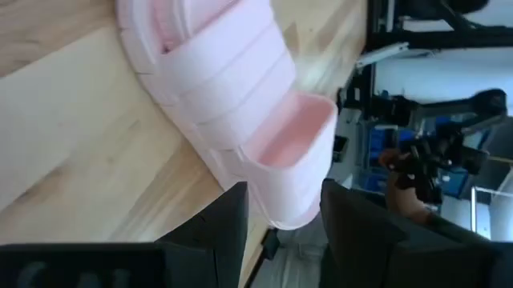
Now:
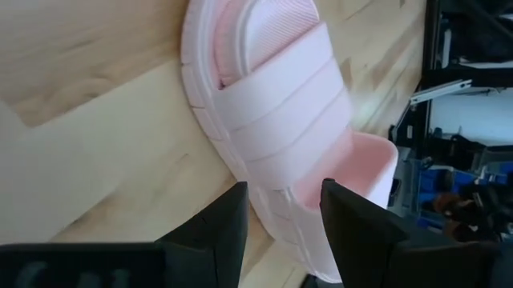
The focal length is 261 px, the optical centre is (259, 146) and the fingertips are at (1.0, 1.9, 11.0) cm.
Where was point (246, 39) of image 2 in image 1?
[185, 3]
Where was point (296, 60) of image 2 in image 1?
[237, 23]
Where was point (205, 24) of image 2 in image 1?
out of view
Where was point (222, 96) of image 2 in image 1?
[166, 61]
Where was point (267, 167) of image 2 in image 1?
[217, 129]
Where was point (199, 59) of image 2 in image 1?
[139, 24]
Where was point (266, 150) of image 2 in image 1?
[214, 112]
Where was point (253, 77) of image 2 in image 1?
[196, 41]
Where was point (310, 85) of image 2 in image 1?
[252, 48]
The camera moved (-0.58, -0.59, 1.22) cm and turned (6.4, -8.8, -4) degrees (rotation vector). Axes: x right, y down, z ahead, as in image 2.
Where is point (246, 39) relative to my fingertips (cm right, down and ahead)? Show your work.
Match in image 1: (185, 3)
Lens distortion: small
Corrected for the turn = (185, 3) rotated by (-6.4, 8.8, 4) degrees = (238, 39)
Parallax in x = 238 - 246 = -8 px, too small to triangulate
Depth ≈ 13.5 cm
Right of the camera = (x - centre x) * depth / focal length = (246 - 259) * 13.5 / 261 = -0.7 cm
Down from the camera = (y - centre y) * depth / focal length = (39 - 146) * 13.5 / 261 = -5.5 cm
From the fingertips = (right, down, depth) - fingertips = (-0.7, -5.5, 13.5) - (1.0, 1.9, 11.0) = (-1.7, -7.4, 2.5) cm
Between the fingers? no
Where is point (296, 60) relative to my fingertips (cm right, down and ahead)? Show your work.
Match in image 1: (237, 23)
Lens distortion: small, but the parallax is too slight for a reliable depth
Depth ≈ 15.2 cm
Right of the camera = (x - centre x) * depth / focal length = (296 - 259) * 15.2 / 261 = 2.2 cm
Down from the camera = (y - centre y) * depth / focal length = (60 - 146) * 15.2 / 261 = -5.0 cm
From the fingertips = (right, down, depth) - fingertips = (2.2, -5.0, 15.2) - (1.0, 1.9, 11.0) = (1.2, -6.9, 4.2) cm
Between the fingers? no
